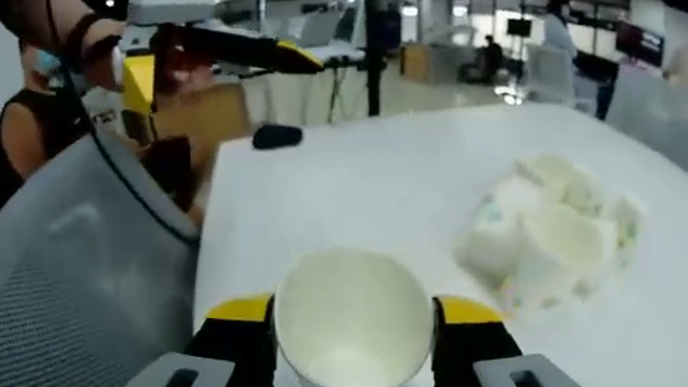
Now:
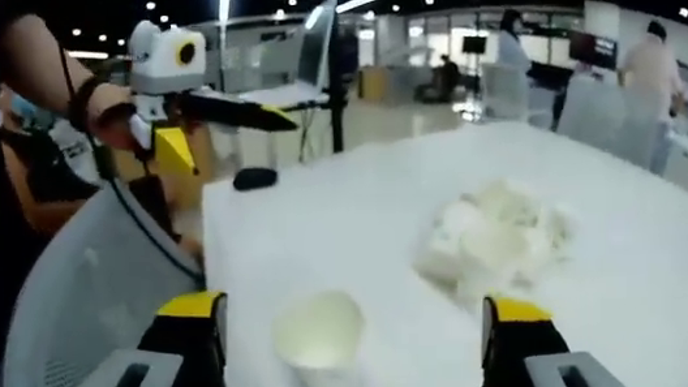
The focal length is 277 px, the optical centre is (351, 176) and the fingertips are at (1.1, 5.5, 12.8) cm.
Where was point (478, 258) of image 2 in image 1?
[539, 247]
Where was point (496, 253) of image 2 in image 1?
[565, 243]
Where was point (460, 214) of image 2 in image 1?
[516, 191]
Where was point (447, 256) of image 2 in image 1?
[497, 241]
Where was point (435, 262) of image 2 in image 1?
[481, 248]
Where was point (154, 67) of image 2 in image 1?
out of view
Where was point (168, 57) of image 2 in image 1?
out of view
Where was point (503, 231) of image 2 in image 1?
[570, 214]
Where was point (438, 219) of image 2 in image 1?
[488, 195]
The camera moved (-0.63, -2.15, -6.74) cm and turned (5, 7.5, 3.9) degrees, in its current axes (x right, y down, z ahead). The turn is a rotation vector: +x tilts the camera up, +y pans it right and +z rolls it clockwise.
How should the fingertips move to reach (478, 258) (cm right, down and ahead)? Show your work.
Same point in image 1: (539, 247)
Lens distortion: too large to triangulate
Depth ≈ 22.5 cm
Right of the camera ≈ 11.6 cm
Down from the camera ≈ 7.5 cm
From the fingertips = (right, down, depth) - fingertips = (11.6, 7.5, 22.5) - (1.1, 5.5, 12.8) = (10.5, 2.0, 9.7) cm
Would the fingertips close on that exact spot? no
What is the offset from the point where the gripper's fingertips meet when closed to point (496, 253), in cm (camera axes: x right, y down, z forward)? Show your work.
Same point in image 1: (565, 243)
Lens distortion: too large to triangulate
Depth ≈ 22.6 cm
Right of the camera ≈ 13.6 cm
Down from the camera ≈ 7.2 cm
From the fingertips = (right, down, depth) - fingertips = (13.6, 7.2, 22.6) - (1.1, 5.5, 12.8) = (12.5, 1.7, 9.8) cm
Would the fingertips close on that exact spot? no
